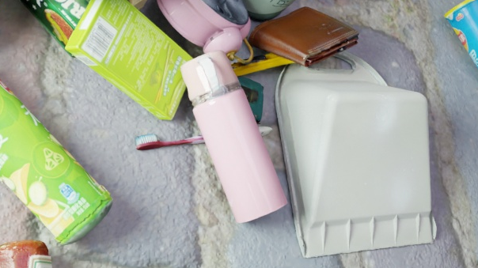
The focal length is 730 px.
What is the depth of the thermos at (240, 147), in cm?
84.4
